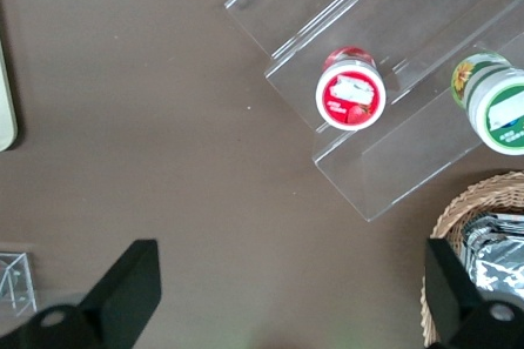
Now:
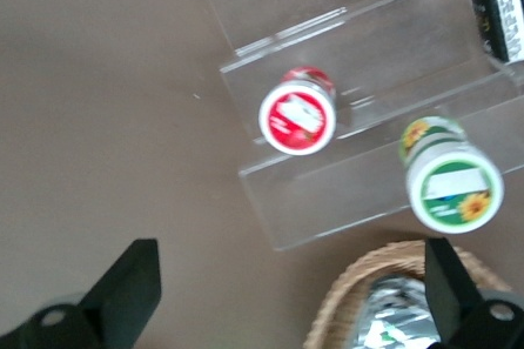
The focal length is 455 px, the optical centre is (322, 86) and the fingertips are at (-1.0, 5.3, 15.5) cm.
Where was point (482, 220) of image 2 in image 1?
out of view
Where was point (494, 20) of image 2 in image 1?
out of view
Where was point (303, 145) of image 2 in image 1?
[363, 118]
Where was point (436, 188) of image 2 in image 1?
[499, 117]
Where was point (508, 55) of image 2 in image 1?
out of view
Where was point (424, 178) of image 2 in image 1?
[485, 111]
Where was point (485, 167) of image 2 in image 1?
out of view
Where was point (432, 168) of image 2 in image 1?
[489, 100]
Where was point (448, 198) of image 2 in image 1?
[512, 122]
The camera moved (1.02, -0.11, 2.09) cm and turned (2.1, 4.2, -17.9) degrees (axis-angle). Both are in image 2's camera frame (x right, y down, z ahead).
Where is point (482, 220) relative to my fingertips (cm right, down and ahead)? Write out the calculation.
Same point in image 1: out of view, so can't triangulate
Estimated depth: about 27.6 cm
Right of the camera = (x - centre x) * depth / focal length = (482 - 322) * 27.6 / 455 = 9.7 cm
Down from the camera = (y - centre y) * depth / focal length = (220 - 86) * 27.6 / 455 = 8.1 cm
From the fingertips = (right, down, depth) - fingertips = (9.7, 8.1, 27.6) - (-1.0, 5.3, 15.5) = (10.7, 2.8, 12.1) cm
Between the fingers? no
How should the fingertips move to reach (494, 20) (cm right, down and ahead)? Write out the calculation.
Same point in image 1: out of view, so can't triangulate
Estimated depth: about 33.9 cm
Right of the camera = (x - centre x) * depth / focal length = (494 - 322) * 33.9 / 455 = 12.8 cm
Down from the camera = (y - centre y) * depth / focal length = (20 - 86) * 33.9 / 455 = -4.9 cm
From the fingertips = (right, down, depth) - fingertips = (12.8, -4.9, 33.9) - (-1.0, 5.3, 15.5) = (13.8, -10.2, 18.4) cm
Between the fingers? no
